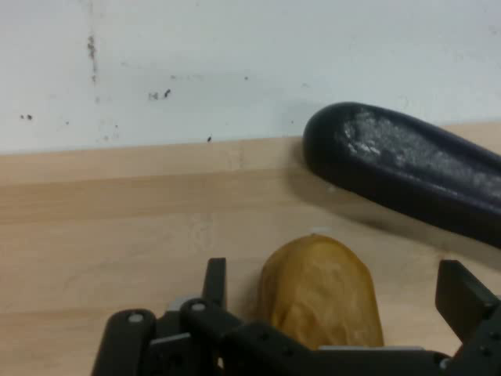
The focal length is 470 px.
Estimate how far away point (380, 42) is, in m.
0.316
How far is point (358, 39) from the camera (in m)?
0.318
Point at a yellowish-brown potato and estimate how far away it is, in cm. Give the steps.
Pixel: (317, 297)
Edges: (258, 293), (373, 289)
Size in the image = sqrt((373 - 258)^2 + (293 - 289)^2) = 115 px
Physical size ≈ 5.0 cm
Depth = focal length * physical size / size in the image = 470 * 5.0 / 115 = 20.4 cm
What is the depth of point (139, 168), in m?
0.279
